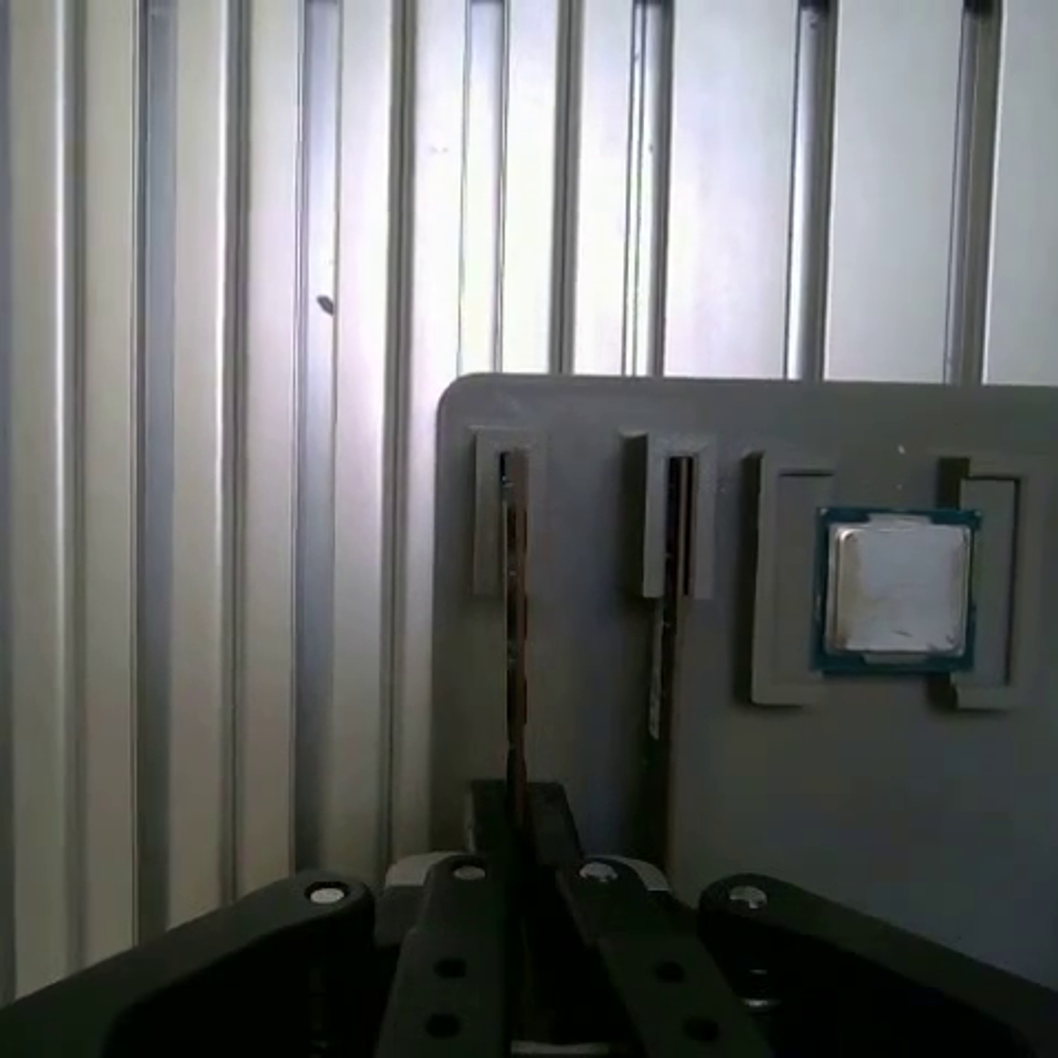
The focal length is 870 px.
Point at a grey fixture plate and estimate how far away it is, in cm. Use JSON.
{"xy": [931, 810], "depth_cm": 21.0}
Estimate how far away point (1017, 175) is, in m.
0.208
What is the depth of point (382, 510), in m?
0.213
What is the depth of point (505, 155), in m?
0.208
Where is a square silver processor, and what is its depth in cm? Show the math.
Position in the image: (898, 567)
Opposite edges: (827, 584), (968, 590)
Span in the image = √((968 − 827)² + (590 − 584)²) = 141 px
Real span ≈ 3.2 cm
Depth = focal length × real span / span in the image = 870 × 3.2 / 141 = 19.7 cm
